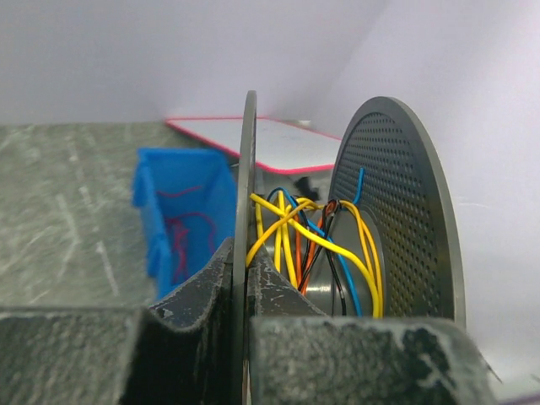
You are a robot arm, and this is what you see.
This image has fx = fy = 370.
the surface at 64,36 vs the surface at 140,116 closest:
surface at 64,36
deeper object, the surface at 343,85 vs the surface at 485,83:
surface at 343,85
lens-to-surface at 115,105 distance (m):
0.72
